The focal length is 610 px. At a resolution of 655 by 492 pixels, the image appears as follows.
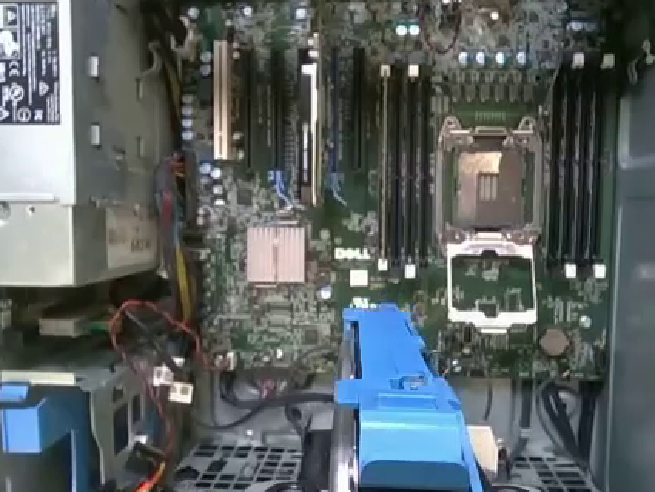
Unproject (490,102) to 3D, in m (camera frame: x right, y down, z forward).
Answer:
(0.120, -0.105, 0.451)

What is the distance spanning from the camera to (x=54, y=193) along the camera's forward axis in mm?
332

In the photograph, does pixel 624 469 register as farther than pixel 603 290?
No

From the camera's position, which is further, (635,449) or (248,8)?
(248,8)

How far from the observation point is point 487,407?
0.477 meters

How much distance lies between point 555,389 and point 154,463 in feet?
0.993

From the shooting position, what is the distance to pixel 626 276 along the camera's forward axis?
432 millimetres

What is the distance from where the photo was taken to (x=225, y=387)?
488mm

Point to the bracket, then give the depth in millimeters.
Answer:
[407,469], 100 millimeters

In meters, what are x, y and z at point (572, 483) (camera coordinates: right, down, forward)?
(0.174, 0.168, 0.421)

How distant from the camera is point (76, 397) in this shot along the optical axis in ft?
1.259

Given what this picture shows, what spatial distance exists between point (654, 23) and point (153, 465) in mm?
415

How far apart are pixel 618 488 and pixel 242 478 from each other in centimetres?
27.1

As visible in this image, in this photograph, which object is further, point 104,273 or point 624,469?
point 624,469

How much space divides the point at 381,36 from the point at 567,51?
0.136m

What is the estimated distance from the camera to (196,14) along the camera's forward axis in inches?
18.41

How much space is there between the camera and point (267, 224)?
470mm

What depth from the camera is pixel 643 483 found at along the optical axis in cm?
38.2
